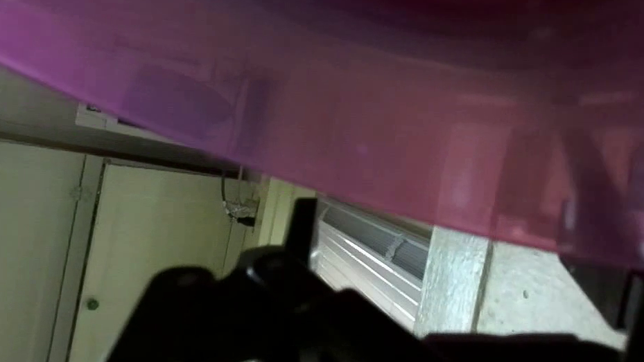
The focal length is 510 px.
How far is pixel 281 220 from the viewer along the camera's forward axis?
4.210 feet

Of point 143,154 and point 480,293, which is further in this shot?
point 143,154

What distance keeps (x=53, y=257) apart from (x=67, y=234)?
0.072 meters

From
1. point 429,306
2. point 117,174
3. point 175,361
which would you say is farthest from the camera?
point 117,174

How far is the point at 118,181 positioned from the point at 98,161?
11.6 centimetres

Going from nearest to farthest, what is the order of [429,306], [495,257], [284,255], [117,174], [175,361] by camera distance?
[175,361] → [284,255] → [495,257] → [429,306] → [117,174]

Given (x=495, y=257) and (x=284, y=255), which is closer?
(x=284, y=255)

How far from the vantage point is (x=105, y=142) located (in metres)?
1.589

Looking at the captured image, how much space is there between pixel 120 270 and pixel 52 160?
1.218 ft

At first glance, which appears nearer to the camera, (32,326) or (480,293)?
(480,293)

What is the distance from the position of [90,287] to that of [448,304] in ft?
4.217

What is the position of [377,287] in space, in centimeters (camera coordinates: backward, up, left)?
(-81.0, -16.9, -8.9)

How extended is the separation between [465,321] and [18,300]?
1.465m

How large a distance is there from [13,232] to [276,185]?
0.767 metres

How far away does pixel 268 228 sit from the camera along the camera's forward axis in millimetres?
1302

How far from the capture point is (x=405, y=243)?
29.53 inches

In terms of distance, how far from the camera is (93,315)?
1.447 m

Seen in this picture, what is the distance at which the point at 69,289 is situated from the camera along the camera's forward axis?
1501 millimetres

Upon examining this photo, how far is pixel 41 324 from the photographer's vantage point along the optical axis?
4.893 ft

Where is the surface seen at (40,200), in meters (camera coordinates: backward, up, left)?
(-1.472, -0.054, 0.791)

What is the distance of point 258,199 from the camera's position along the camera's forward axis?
55.98 inches

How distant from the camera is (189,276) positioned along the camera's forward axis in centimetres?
11.1

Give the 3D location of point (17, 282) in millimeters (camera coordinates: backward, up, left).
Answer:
(-1463, -280, 843)
